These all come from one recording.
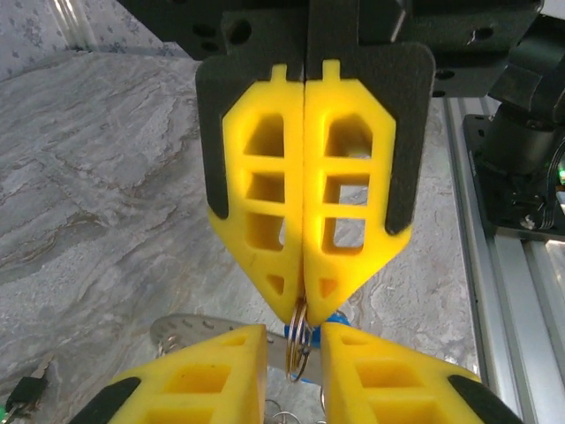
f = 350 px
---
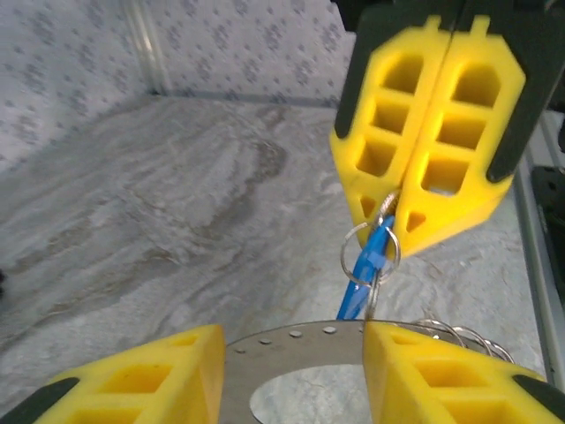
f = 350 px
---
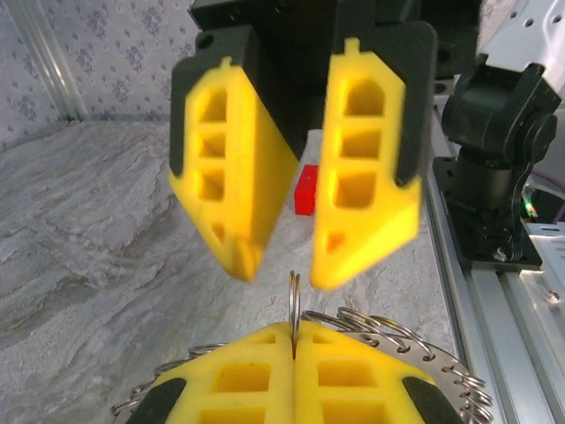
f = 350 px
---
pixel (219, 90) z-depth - 0.104 m
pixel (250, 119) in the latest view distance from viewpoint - 0.106 m
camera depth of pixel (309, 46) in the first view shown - 0.072 m
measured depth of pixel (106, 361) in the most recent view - 0.273 m
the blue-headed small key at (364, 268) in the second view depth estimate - 0.097 m
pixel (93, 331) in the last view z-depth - 0.296 m
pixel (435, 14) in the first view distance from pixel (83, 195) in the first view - 0.376 m
